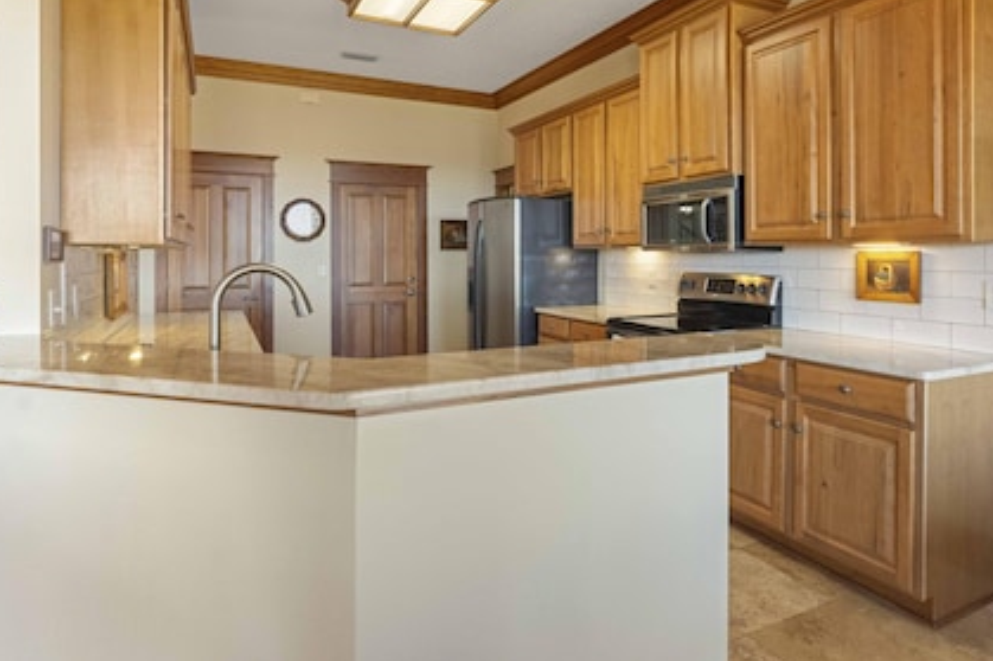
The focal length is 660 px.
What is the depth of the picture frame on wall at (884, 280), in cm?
278.9
